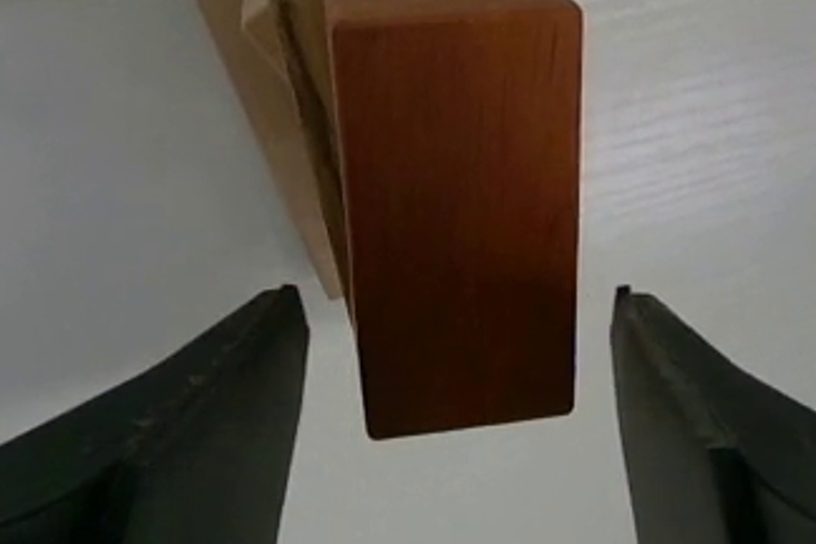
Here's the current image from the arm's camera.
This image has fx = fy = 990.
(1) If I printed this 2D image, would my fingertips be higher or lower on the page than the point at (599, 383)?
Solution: Higher.
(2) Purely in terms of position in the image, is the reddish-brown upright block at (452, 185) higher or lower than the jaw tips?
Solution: Higher.
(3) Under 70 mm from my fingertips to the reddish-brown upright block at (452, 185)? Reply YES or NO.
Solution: YES.
